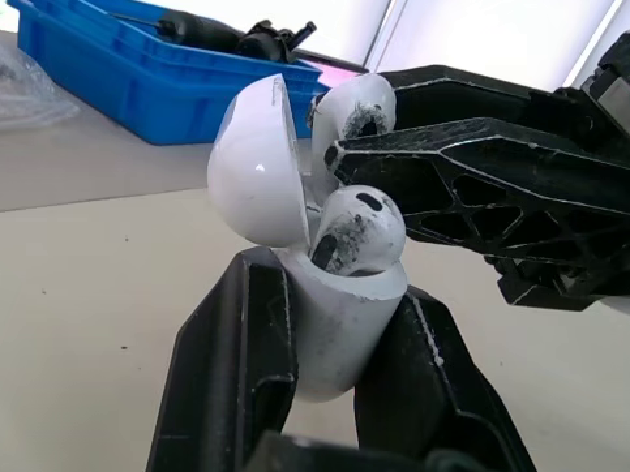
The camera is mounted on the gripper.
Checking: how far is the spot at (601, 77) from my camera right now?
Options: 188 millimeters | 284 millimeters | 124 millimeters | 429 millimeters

124 millimeters

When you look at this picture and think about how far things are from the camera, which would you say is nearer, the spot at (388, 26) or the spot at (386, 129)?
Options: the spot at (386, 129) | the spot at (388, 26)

the spot at (386, 129)

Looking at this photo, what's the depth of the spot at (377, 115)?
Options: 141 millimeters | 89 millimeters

89 millimeters

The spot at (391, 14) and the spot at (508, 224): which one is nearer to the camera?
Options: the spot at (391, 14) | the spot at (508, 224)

the spot at (508, 224)

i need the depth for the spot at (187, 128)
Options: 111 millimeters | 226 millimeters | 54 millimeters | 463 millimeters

463 millimeters

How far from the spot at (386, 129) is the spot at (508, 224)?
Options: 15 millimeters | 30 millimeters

30 millimeters

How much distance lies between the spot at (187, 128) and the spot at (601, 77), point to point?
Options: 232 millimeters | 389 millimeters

389 millimeters

